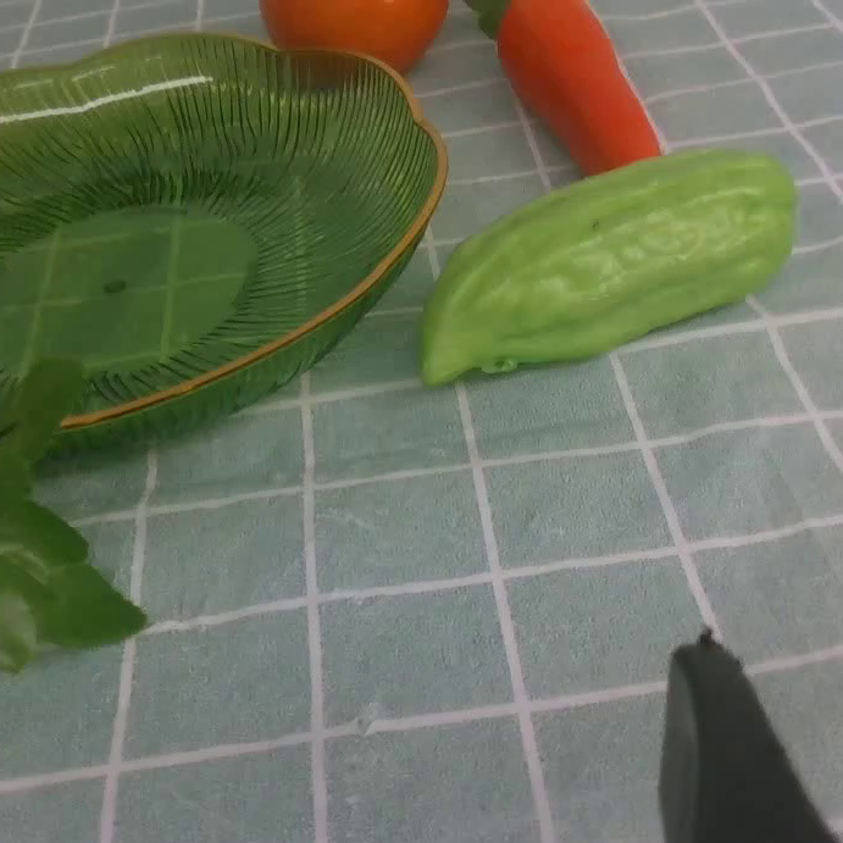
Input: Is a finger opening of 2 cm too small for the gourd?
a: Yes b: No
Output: a
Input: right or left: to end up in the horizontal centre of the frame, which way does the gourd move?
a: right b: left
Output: b
